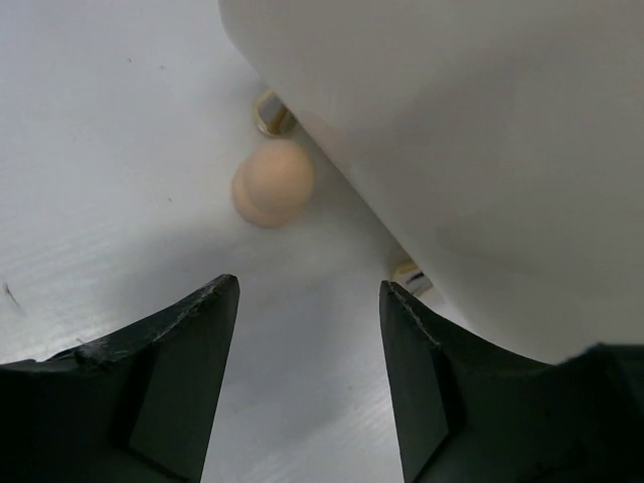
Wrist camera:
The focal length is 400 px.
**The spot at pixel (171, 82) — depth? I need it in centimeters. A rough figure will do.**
21

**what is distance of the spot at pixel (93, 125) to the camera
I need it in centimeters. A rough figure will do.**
19

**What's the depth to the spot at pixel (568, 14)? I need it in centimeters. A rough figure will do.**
7

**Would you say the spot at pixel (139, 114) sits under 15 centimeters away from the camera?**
no

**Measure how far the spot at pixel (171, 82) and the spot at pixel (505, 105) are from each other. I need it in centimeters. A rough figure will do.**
18

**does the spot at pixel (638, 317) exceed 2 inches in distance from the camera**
yes

